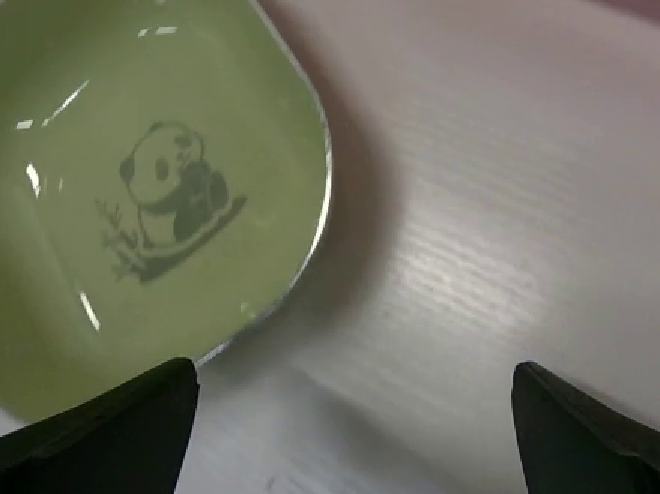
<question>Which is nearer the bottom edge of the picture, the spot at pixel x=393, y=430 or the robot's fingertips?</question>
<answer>the spot at pixel x=393, y=430</answer>
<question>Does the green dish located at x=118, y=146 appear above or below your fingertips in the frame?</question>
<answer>above</answer>
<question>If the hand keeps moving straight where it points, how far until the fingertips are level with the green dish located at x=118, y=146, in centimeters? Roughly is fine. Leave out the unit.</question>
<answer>10</answer>
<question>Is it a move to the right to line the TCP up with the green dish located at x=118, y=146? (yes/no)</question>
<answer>no</answer>
